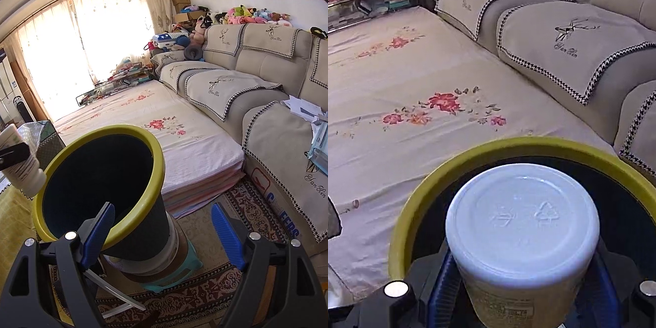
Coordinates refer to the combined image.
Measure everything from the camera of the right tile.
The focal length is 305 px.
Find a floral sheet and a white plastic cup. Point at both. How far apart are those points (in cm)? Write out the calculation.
Floral sheet: pixel (403, 99), depth ≈ 113.9 cm
White plastic cup: pixel (521, 218), depth ≈ 9.0 cm
Offset across the image ≈ 52.4 cm
Depth offset = 113.9 − 9.0 = 104.9 cm
Straight-line distance = √(offset across the image² + depth offset²) = √(52.4² + 104.9²) = 117.3 cm
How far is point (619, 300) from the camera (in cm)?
7.2
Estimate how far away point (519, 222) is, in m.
0.089
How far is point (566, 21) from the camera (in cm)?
106.1
